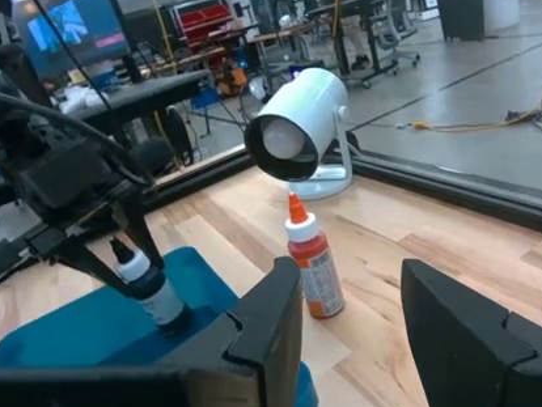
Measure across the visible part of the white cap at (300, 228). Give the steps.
Real size: about 2.8 cm
Edge pixels: (287, 233), (318, 223)
Apparent size = sqrt((318 - 287)^2 + (233 - 223)^2) = 33 px
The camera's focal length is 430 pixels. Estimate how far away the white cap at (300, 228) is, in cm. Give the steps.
Depth = focal length * real size / apparent size = 430 * 2.8 / 33 = 36.5 cm
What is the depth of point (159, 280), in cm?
38.9
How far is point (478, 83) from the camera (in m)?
3.853
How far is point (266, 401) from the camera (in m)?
0.065
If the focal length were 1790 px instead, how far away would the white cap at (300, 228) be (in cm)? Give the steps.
Depth = focal length * real size / apparent size = 1790 * 2.8 / 33 = 151.9 cm
